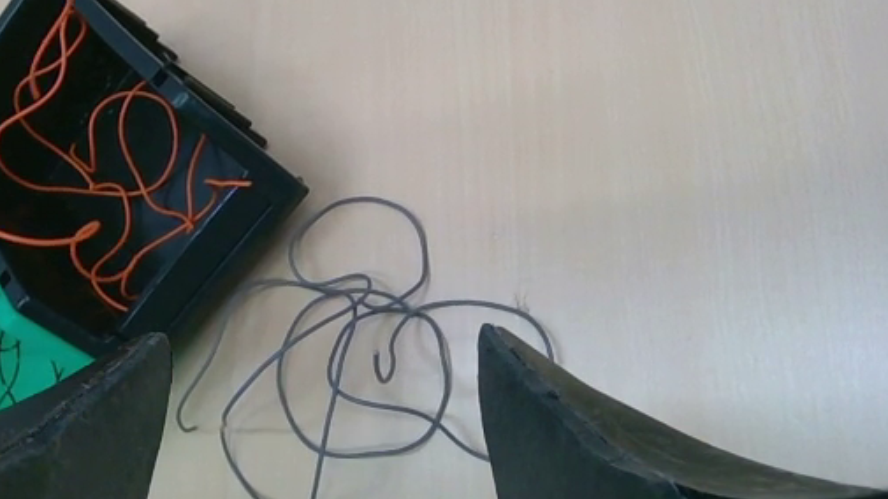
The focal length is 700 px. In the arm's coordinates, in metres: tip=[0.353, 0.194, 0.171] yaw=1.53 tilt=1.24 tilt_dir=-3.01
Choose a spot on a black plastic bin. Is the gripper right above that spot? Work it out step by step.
Black plastic bin: pixel (180, 280)
Going straight down, the gripper lands at: (509, 410)
Offset right in the picture ~ -0.132 m
Offset up in the picture ~ 0.062 m
Picture right, in the arm's axes = (cos(yaw), sin(yaw)) = (cos(1.53), sin(1.53)) = (0.041, 0.999)
Picture up, in the arm's axes = (-sin(yaw), cos(yaw)) = (-0.999, 0.041)
Move = offset right * picture right + offset up * picture up = -0.132 * (0.041, 0.999) + 0.062 * (-0.999, 0.041) = (-0.067, -0.129) m
Target = tip + move = (0.353, 0.194) + (-0.067, -0.129) = (0.286, 0.065) m
Length of the move = sqrt((-0.067)**2 + (-0.129)**2) = 0.145 m
Lined up (within 0.02 m)? 0.145 >= 0.02, so no
